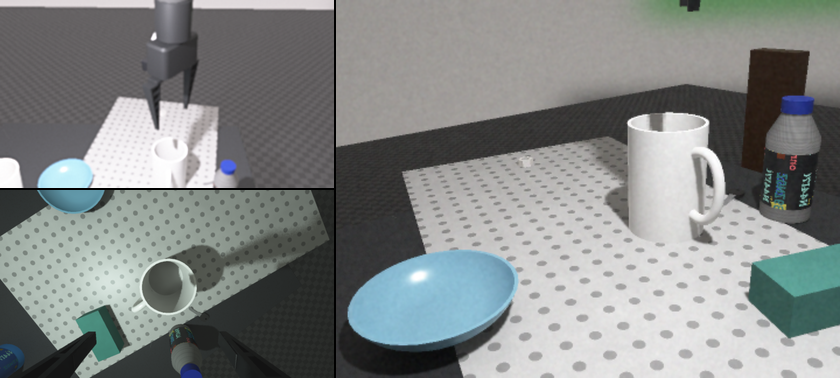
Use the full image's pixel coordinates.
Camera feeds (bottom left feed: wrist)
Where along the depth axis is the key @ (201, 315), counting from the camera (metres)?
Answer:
0.323 m
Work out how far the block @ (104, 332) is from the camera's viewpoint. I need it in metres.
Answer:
0.287 m
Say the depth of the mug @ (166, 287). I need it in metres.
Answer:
0.309 m
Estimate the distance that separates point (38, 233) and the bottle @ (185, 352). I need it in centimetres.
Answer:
35.7 cm
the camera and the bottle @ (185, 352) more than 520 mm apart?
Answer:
nope
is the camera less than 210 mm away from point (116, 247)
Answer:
nope
